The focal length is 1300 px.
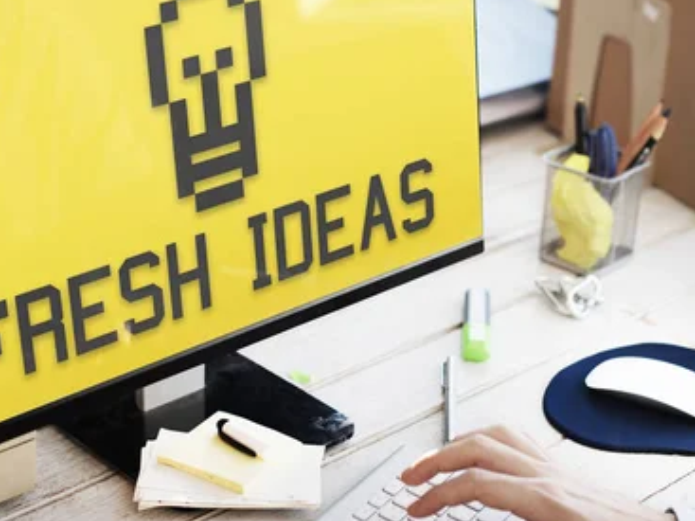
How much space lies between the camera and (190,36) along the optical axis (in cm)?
105

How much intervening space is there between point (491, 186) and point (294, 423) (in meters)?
0.59

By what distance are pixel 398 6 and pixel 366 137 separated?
122 mm

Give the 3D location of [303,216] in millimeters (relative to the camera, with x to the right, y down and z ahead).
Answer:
(-39, -39, 1169)

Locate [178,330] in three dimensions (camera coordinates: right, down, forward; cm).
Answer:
(-14, 6, 111)

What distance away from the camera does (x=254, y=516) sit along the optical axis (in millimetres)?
1089

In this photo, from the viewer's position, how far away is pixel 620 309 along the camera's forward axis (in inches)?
55.4

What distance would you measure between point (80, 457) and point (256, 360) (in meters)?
0.22

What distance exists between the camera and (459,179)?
4.19ft

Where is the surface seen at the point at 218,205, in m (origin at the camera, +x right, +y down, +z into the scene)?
(-0.11, -0.05, 1.11)

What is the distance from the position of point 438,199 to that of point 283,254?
0.19 metres

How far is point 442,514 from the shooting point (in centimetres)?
107

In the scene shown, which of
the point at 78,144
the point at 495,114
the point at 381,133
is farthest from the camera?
the point at 495,114

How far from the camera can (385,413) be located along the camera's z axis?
123cm

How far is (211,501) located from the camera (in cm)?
109

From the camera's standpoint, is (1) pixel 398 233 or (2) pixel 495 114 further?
(2) pixel 495 114

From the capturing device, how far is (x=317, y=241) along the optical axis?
1.18 m

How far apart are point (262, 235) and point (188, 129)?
0.13 m

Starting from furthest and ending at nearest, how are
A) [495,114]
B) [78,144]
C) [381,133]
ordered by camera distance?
[495,114] > [381,133] > [78,144]

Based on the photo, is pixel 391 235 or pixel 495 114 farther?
pixel 495 114

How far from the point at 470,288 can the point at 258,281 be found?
350 millimetres

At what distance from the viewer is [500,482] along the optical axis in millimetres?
1021

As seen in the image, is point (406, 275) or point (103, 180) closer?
point (103, 180)
